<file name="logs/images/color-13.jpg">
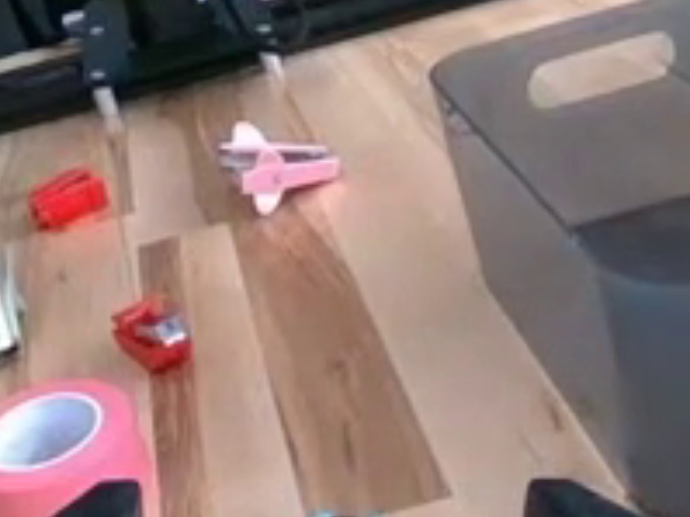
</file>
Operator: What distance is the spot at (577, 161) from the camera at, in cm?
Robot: 45.0
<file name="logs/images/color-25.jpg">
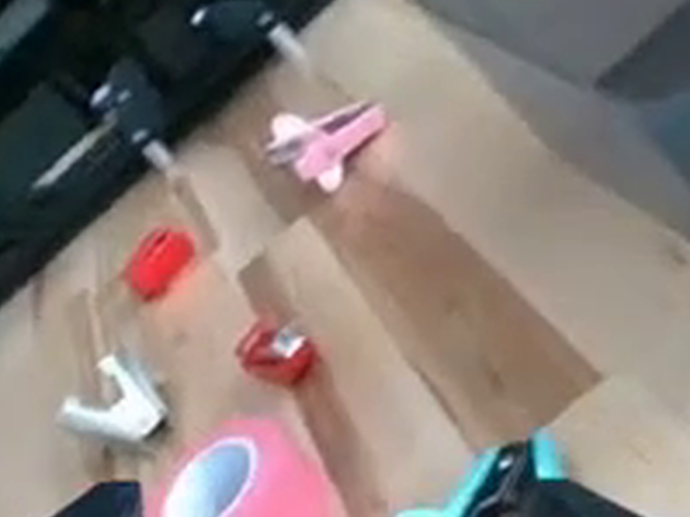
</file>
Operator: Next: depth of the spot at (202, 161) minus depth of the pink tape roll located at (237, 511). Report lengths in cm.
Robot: 33.1
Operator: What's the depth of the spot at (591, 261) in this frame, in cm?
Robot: 37.2
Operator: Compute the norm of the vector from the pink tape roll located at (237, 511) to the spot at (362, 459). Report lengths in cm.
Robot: 4.7
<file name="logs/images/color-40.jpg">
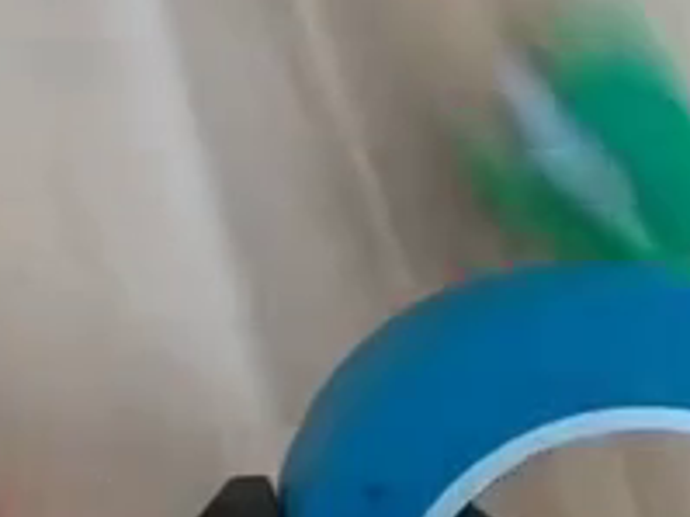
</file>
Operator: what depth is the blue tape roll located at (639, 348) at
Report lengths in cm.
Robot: 9.3
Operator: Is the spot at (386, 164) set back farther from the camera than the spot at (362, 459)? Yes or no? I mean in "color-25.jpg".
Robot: Yes.
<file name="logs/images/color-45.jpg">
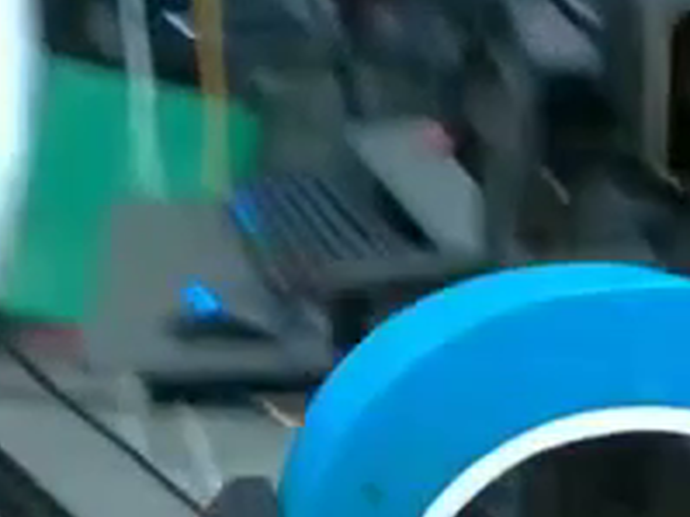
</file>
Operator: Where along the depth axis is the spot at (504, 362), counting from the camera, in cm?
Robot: 9.3
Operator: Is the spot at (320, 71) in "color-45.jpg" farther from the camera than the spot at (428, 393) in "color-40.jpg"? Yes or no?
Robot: Yes.
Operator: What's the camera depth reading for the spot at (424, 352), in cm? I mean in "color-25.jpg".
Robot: 39.6
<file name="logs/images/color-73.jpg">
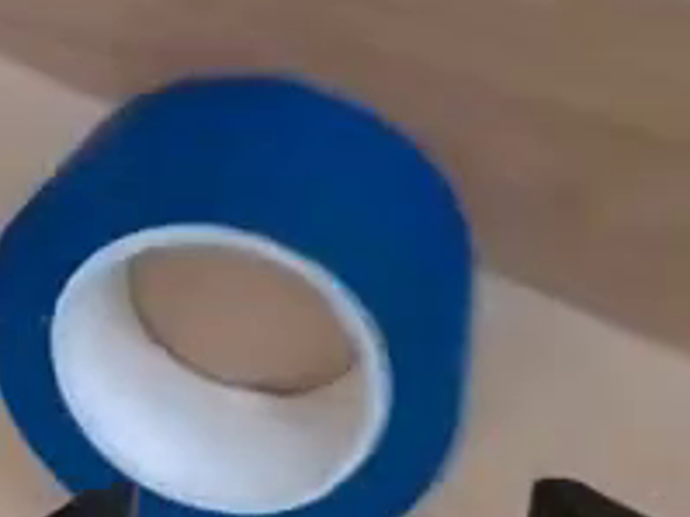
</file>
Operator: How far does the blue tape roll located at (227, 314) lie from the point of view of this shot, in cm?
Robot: 16.7
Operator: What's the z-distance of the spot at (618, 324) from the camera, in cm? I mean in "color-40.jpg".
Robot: 9.3
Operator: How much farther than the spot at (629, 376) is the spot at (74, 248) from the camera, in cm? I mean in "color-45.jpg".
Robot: 331.6
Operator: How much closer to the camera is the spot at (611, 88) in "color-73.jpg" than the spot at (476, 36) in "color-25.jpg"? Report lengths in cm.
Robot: 19.7
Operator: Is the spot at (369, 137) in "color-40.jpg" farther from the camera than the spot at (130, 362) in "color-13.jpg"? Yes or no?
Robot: No.
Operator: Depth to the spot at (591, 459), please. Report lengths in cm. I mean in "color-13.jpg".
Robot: 33.9
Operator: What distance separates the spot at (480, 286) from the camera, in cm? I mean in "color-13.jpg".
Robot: 44.0
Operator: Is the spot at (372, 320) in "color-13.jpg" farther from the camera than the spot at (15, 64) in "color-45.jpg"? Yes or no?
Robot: No.
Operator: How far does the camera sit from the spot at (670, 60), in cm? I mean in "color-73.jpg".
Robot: 15.0
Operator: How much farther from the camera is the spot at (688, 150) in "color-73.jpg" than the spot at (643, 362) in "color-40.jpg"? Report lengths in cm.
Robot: 6.2
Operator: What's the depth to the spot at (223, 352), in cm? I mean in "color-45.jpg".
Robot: 99.9
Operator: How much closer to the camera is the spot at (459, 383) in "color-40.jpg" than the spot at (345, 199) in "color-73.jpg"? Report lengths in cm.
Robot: 5.0
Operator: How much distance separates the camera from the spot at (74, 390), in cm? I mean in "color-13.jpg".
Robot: 38.0
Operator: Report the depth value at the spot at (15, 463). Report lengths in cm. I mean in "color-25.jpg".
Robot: 55.3
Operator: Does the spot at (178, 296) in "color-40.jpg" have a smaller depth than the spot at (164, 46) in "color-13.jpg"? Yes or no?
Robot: Yes.
